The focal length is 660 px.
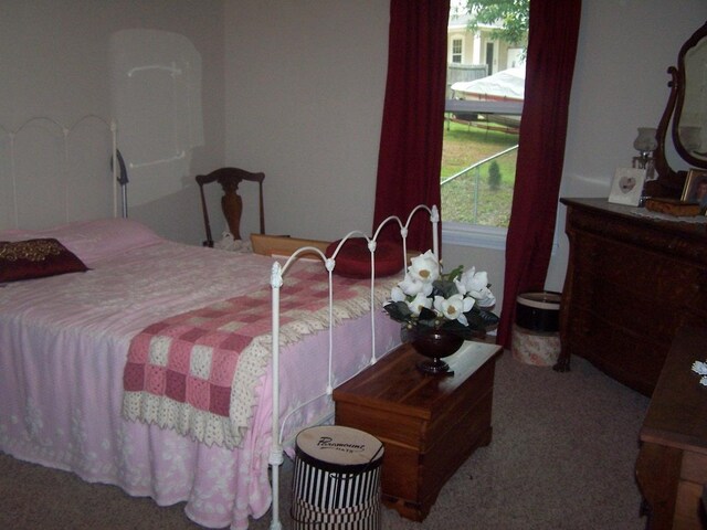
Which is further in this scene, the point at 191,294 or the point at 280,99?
the point at 280,99

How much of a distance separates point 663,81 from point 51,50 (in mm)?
3358

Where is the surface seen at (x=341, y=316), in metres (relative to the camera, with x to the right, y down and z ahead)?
(-0.04, 0.20, 2.55)

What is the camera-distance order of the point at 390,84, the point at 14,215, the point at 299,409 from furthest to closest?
the point at 390,84, the point at 14,215, the point at 299,409

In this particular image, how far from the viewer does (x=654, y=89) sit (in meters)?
3.72

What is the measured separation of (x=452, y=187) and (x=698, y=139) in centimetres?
157

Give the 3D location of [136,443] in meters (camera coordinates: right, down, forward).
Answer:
(-0.77, 0.63, 2.34)

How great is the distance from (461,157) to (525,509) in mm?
2591

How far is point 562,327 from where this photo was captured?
3.70m

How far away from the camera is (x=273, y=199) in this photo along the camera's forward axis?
4.99 m

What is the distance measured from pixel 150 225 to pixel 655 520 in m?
3.63

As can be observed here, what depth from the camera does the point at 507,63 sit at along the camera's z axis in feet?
13.8

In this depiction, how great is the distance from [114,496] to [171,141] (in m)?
2.68

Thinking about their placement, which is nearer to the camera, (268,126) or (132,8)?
(132,8)

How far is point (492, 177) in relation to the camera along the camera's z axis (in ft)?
14.4

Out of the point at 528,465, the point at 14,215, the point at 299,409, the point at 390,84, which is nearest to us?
the point at 299,409

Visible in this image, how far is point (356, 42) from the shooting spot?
4465 mm

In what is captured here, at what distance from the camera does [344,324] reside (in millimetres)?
2551

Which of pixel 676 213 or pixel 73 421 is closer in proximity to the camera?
pixel 73 421

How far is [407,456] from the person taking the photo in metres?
2.26

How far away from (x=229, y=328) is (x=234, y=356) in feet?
0.65

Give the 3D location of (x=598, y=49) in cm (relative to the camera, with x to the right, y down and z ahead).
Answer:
(141, -125, 383)

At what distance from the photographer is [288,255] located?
3.72 m
